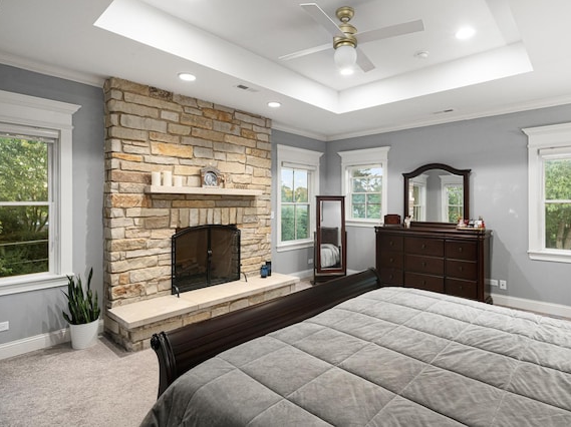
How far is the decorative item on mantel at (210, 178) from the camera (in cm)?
417.4
